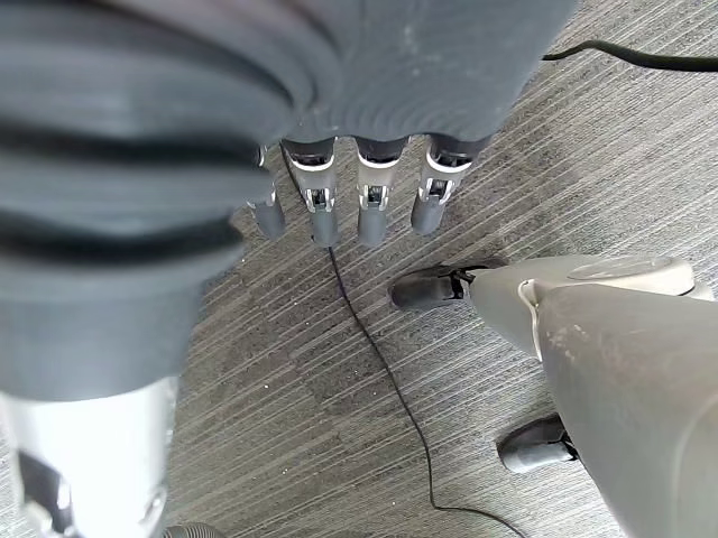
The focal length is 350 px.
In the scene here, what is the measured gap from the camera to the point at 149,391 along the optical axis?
2.61 inches

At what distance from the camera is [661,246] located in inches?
20.82

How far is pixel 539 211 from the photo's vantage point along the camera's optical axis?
55.0 cm

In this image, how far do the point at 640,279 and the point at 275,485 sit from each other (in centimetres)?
69.1

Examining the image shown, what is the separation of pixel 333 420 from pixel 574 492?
0.431 m

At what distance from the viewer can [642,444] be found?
129 mm

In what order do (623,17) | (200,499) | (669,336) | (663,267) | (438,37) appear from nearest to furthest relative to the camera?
(438,37)
(669,336)
(663,267)
(623,17)
(200,499)

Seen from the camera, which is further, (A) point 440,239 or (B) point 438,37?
(A) point 440,239

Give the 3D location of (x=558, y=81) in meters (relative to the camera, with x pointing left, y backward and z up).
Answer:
(-0.320, -0.523, 0.307)

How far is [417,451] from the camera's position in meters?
0.641

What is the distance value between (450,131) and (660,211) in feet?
2.028

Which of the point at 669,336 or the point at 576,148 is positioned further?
the point at 576,148

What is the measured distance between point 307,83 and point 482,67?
0.037 meters

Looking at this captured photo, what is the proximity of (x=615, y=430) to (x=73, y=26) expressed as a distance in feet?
0.647

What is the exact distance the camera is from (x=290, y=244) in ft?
2.049

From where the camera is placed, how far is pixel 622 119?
1.692 feet

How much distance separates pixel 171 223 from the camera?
0.179 ft

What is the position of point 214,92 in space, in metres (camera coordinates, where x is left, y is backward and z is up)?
(0.018, -0.050, 0.028)

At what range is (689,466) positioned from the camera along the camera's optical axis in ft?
0.357

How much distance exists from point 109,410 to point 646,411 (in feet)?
0.550

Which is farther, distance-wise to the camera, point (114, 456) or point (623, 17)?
point (623, 17)

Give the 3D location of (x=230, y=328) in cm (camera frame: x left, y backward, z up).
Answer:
(21.0, -66.6, -7.7)

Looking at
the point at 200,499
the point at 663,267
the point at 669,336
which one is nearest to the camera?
the point at 669,336
